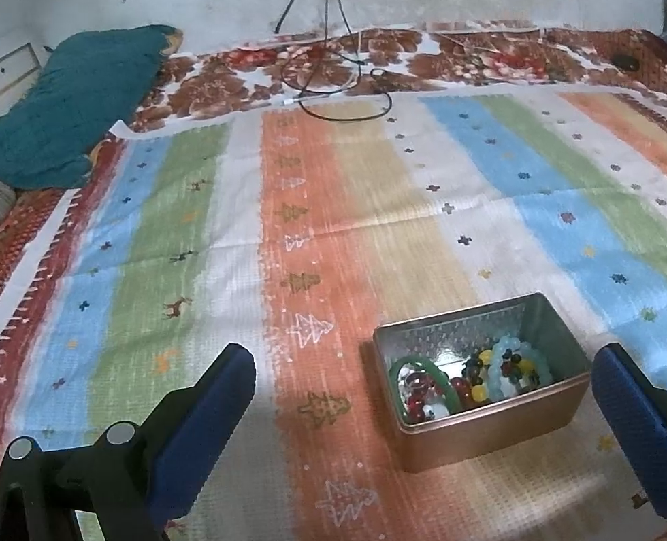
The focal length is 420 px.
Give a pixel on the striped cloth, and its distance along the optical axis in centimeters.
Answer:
(347, 205), 52.8 centimeters

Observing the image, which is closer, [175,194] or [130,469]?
[130,469]

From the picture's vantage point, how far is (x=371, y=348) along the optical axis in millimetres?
364

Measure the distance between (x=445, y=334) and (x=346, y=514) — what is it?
0.16 m

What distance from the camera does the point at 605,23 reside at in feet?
3.20

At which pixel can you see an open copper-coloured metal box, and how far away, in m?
(486,434), 0.254 m

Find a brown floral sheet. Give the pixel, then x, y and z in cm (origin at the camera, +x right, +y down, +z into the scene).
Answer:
[470,56], at (33.1, -54.4, 92.1)

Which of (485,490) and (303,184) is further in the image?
(303,184)

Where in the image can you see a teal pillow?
[67,110]

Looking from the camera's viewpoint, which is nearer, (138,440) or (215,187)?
(138,440)

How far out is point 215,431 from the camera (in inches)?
3.83

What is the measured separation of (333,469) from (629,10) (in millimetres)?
1547

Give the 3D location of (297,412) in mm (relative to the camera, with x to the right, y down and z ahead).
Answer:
(-31, 111, 318)

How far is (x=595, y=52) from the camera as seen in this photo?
3.020 ft

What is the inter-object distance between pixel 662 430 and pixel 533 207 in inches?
19.05

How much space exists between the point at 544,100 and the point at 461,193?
455mm

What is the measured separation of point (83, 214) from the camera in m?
0.58

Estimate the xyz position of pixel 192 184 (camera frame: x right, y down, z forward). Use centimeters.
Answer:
(-21.8, -12.4, 60.5)

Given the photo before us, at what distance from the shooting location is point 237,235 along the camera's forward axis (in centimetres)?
50.0

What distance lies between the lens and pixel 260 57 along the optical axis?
0.97 meters

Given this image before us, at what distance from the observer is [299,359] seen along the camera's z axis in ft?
1.17

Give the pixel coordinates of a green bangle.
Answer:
(415, 370)
